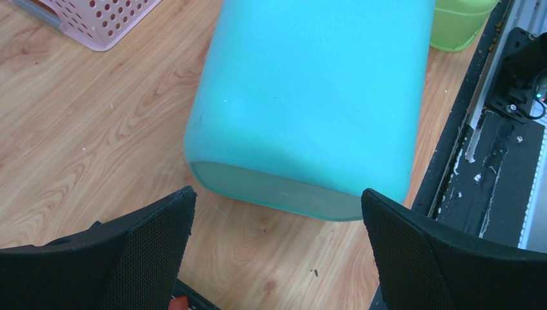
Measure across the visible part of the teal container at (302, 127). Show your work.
Actual size: about 16.4 cm
Edge pixels: (200, 84), (418, 115)
Size in the image = sqrt((418 - 200)^2 + (115 - 84)^2) = 220 px
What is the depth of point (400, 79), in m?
0.205
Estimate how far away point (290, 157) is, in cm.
17.9
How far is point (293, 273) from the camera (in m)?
0.328
